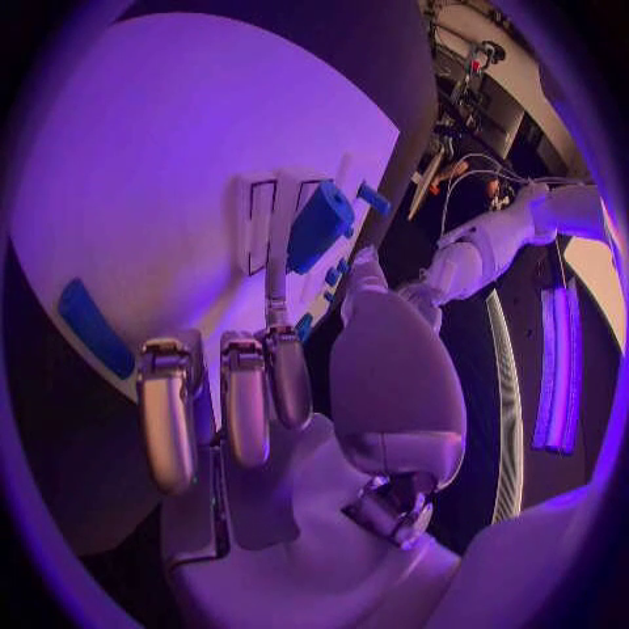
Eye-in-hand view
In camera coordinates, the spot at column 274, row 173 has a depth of 9.7 cm.
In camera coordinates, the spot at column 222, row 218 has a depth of 9.0 cm.
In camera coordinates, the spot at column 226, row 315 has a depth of 14.0 cm.
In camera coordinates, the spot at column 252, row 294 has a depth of 15.6 cm.
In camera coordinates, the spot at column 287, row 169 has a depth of 10.4 cm.
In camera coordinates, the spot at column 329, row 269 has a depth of 27.8 cm.
